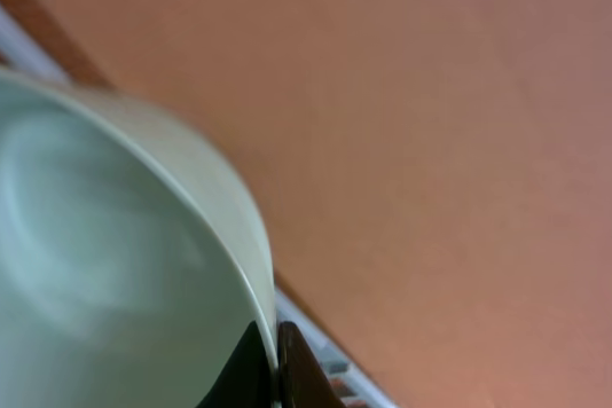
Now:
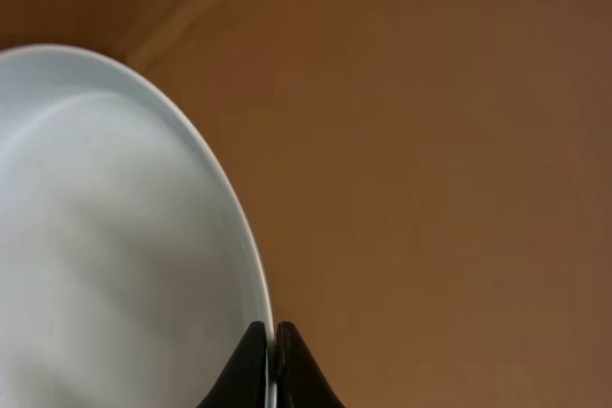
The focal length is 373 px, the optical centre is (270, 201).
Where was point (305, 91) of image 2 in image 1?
out of view
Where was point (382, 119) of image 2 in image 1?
out of view
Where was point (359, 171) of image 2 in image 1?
out of view
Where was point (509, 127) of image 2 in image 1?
out of view
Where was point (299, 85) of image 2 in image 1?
out of view
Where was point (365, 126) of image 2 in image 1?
out of view
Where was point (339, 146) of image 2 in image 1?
out of view
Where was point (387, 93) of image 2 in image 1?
out of view
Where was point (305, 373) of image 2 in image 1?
on the gripper
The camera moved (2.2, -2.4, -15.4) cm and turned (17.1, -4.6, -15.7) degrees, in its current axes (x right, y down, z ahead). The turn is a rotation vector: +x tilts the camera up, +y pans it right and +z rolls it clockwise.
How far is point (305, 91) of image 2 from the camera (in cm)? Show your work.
Match in image 1: out of view, so can't triangulate
Depth by eye ≈ 35.2 cm
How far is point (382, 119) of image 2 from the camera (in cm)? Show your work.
Match in image 1: out of view, so can't triangulate
Depth by eye ≈ 32.8 cm
